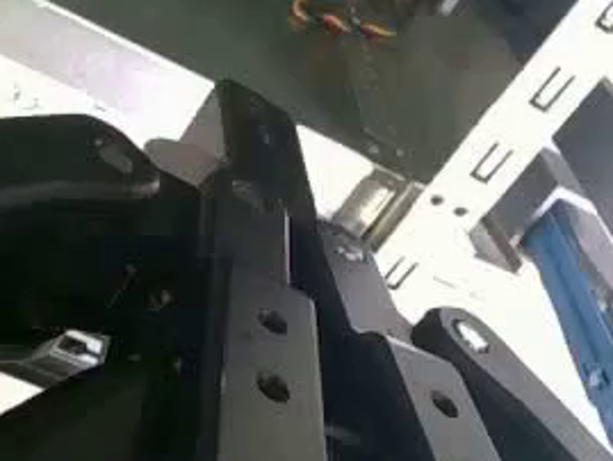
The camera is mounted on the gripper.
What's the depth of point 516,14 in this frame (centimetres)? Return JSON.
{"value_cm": 21.6}
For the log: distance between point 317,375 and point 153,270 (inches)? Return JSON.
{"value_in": 1.2}
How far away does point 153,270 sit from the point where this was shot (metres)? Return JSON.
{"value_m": 0.109}
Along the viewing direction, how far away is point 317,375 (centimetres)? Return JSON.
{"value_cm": 8.8}
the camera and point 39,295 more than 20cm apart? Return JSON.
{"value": false}
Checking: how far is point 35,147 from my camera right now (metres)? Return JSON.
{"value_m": 0.102}
